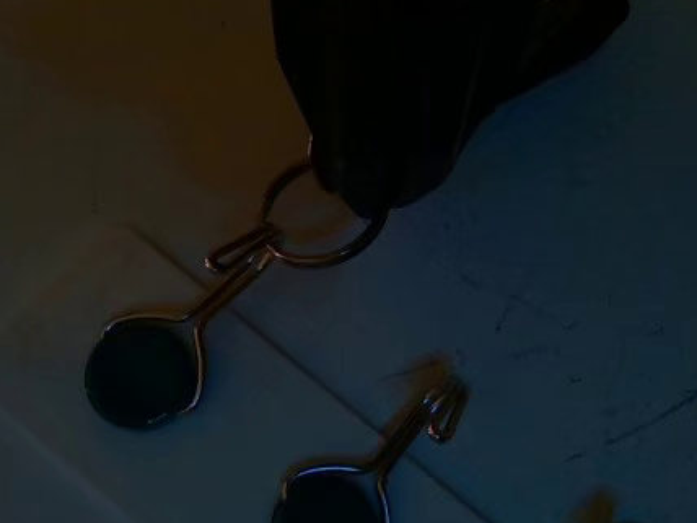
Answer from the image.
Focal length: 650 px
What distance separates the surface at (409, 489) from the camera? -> The camera is 13.3 centimeters from the surface at (409, 489).
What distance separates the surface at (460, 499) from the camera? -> The camera is 13.3 centimeters from the surface at (460, 499).
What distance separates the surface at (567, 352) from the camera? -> The camera is 14.0 centimeters from the surface at (567, 352).
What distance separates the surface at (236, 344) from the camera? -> The camera is 13.9 centimeters from the surface at (236, 344).
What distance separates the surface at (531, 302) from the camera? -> The camera is 14.2 centimeters from the surface at (531, 302).
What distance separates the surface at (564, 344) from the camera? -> The camera is 14.1 centimeters from the surface at (564, 344).
